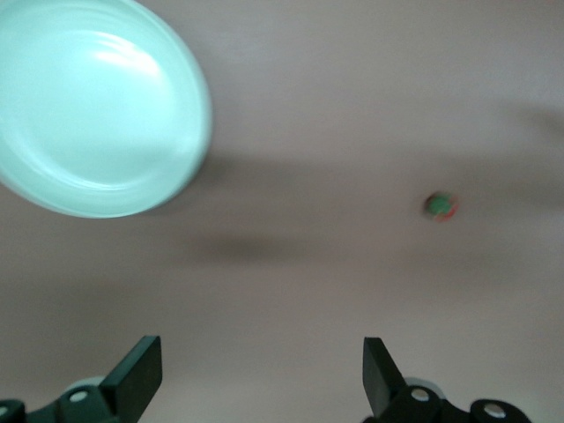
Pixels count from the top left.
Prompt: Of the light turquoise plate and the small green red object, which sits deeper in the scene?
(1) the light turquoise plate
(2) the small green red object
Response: (2)

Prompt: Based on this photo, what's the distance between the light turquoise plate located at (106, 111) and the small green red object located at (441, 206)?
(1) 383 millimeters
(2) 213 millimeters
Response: (1)

